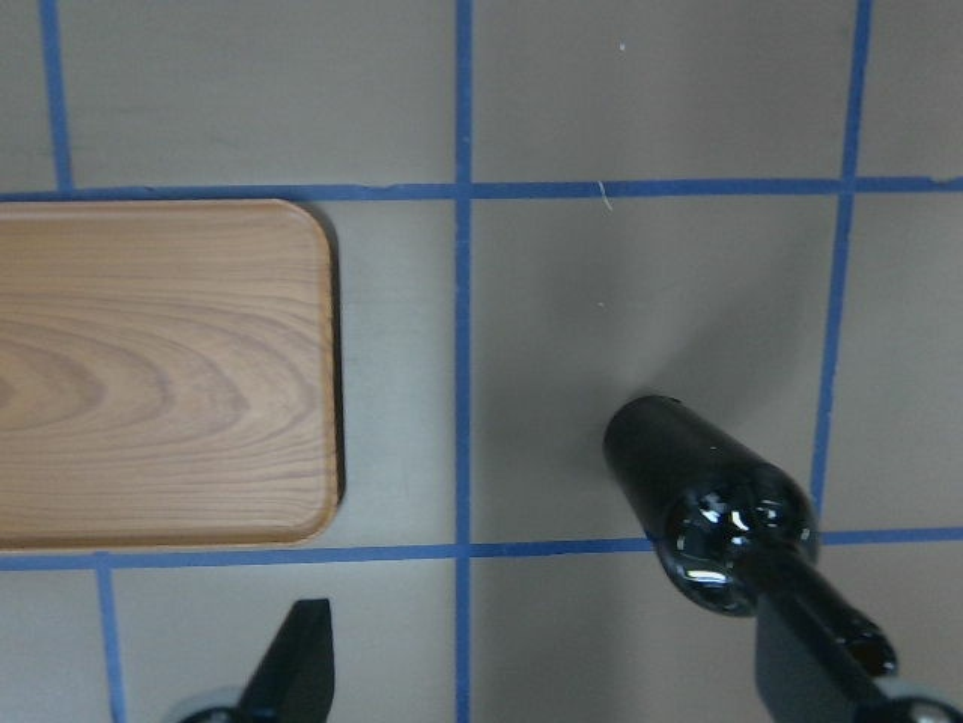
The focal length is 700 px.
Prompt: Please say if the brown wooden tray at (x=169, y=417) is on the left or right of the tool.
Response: Pretty sure it's left.

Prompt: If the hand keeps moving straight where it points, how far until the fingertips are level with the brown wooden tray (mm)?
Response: Estimated 291 millimeters.

